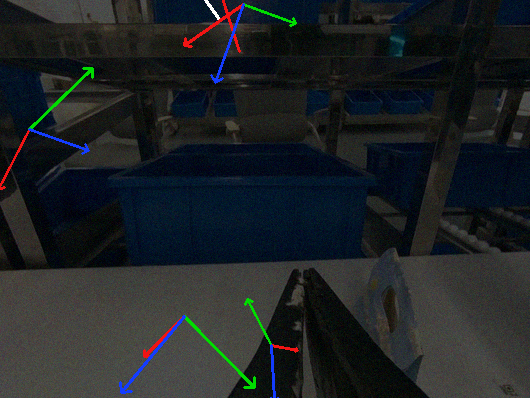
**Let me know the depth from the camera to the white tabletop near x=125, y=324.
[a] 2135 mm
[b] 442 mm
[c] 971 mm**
[b]

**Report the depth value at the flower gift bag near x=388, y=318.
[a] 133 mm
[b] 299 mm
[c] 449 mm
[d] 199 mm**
[b]

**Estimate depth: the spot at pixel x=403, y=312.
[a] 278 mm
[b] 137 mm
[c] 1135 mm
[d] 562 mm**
[a]

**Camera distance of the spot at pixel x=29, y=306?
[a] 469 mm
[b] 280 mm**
[a]

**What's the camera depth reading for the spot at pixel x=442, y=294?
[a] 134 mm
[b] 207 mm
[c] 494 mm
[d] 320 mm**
[c]

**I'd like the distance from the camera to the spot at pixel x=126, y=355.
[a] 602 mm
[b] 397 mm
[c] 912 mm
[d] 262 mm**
[b]

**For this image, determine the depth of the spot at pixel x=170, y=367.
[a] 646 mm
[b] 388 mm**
[b]

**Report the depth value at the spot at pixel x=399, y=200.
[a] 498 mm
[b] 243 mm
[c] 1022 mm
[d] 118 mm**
[c]

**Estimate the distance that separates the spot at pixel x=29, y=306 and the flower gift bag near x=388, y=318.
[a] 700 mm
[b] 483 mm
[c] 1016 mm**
[b]

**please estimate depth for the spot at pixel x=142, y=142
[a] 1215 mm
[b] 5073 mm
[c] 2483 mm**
[a]

